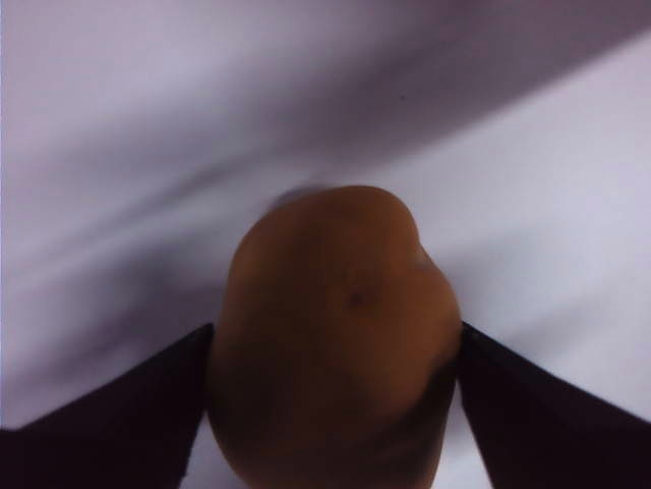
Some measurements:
Sideways move to line up with the potato at (342, 335), please. Right by 2 millimeters
by how far is the potato at (342, 335) above or below the gripper axis in the wrist cam image Up by 22 millimeters
